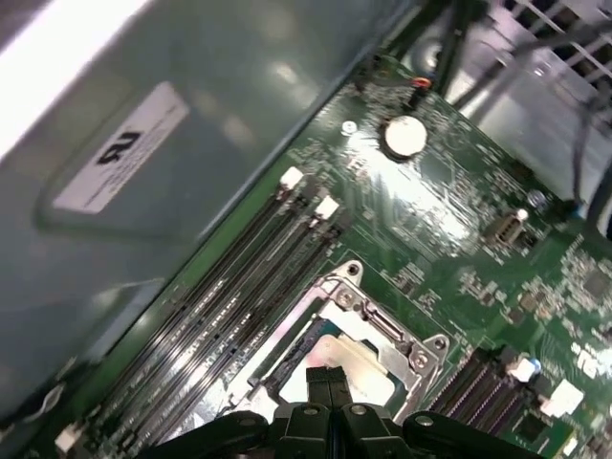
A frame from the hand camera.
Measured from the camera, the cpu located at [373, 363] is 17.6 cm away.
Point [561, 239] is at a depth of 19.0 cm.
In the comparison between point [296, 64] and point [207, 238], the closer to the camera is point [296, 64].
